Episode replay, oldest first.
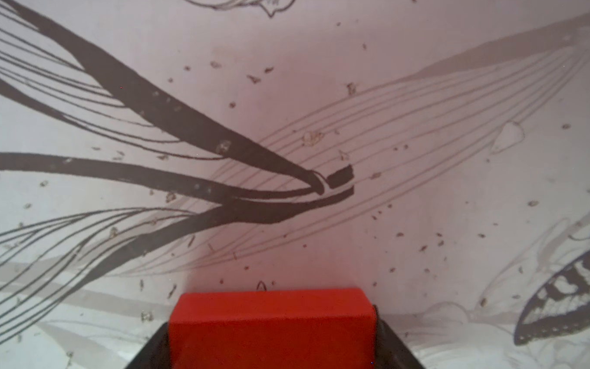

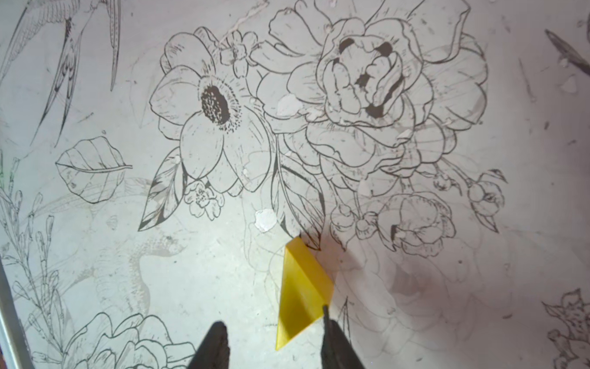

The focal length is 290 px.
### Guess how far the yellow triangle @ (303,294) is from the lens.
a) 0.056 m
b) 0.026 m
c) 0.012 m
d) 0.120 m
d

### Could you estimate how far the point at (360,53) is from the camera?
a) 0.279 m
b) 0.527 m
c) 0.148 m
c

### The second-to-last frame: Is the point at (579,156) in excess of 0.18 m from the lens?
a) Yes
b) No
b

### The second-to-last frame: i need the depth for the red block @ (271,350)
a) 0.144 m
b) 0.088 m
b

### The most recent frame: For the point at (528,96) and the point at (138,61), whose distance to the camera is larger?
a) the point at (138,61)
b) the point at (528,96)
a

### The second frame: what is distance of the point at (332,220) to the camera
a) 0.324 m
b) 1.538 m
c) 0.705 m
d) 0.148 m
d

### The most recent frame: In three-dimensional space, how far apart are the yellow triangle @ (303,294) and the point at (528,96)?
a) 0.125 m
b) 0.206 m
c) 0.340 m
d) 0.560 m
a

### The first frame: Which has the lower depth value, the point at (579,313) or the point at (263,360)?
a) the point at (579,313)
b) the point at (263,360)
b

